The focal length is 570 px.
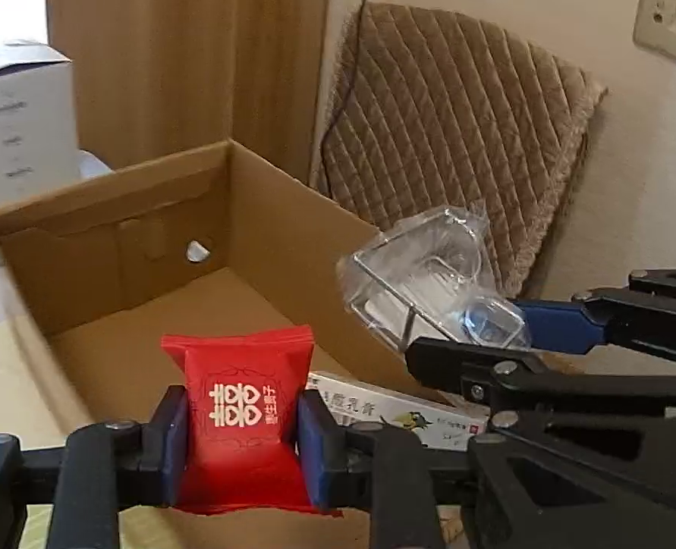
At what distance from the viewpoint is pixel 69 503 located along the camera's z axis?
0.225 feet

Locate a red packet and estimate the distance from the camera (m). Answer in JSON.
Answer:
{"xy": [237, 418], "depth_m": 0.130}

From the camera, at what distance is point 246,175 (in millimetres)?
443

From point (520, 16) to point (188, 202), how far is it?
0.540m

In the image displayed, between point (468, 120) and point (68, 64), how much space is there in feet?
1.710

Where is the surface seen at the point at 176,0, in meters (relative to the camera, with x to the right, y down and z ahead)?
(-0.208, -0.373, 0.677)

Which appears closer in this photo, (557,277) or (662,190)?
(662,190)

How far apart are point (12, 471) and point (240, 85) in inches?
33.23

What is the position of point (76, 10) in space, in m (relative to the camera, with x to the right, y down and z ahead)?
(-0.307, -0.323, 0.576)

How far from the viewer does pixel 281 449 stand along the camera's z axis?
0.422 feet

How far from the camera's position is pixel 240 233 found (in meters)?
0.481

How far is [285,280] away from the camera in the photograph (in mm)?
458

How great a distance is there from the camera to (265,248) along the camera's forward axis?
0.464m

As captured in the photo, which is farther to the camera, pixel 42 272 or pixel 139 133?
pixel 139 133

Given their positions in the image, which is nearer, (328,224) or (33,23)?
(328,224)

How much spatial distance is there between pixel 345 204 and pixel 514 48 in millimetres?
394

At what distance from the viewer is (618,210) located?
704 mm

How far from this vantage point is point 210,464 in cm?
12.3
